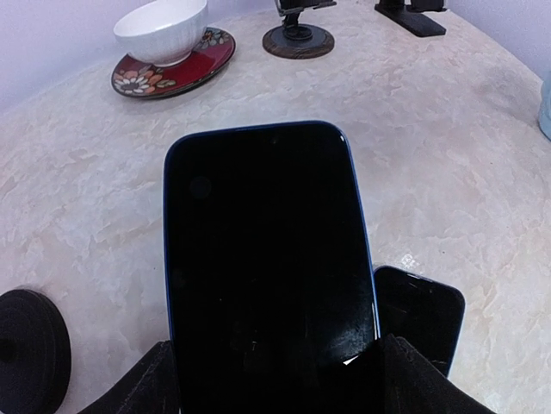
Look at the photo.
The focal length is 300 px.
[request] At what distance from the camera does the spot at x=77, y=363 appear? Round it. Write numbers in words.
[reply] seventeen centimetres
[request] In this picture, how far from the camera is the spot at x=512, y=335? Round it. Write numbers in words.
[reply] sixteen centimetres
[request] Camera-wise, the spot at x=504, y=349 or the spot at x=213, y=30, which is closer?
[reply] the spot at x=504, y=349
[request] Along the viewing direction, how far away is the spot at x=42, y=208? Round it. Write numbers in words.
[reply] twenty-four centimetres
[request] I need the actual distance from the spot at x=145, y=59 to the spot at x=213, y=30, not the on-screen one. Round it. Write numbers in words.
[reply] eleven centimetres
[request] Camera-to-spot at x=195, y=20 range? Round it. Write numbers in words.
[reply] twenty-eight centimetres
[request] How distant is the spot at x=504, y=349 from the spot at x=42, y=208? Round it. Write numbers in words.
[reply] forty-two centimetres
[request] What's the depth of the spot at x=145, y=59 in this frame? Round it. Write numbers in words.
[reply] thirty centimetres
